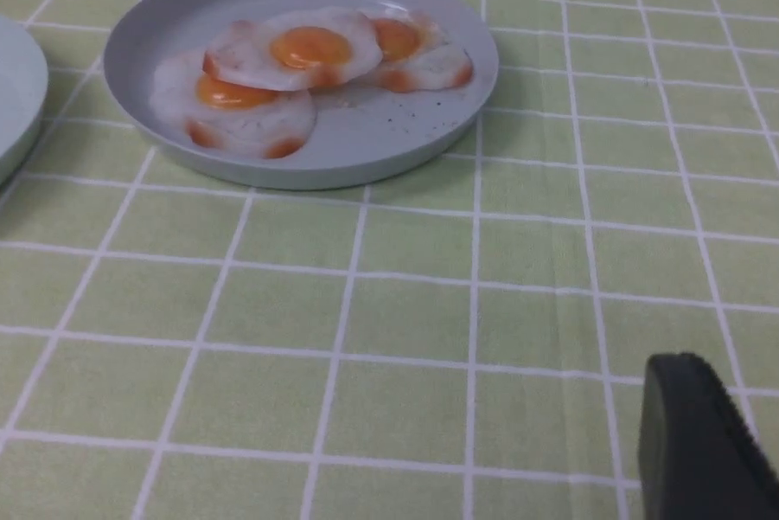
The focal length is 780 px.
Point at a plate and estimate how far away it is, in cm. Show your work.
Pixel: (384, 131)
Edge pixels: (105, 74), (496, 74)
Size in pixels = 496 - 105 = 391 px
Real size ≈ 18.3 cm
Depth = focal length · real size / size in pixels = 780 · 18.3 / 391 = 36.5 cm
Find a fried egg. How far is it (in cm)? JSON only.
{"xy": [253, 123], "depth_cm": 35.5}
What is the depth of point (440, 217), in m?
0.330
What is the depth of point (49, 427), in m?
0.246
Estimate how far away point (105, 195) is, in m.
0.325
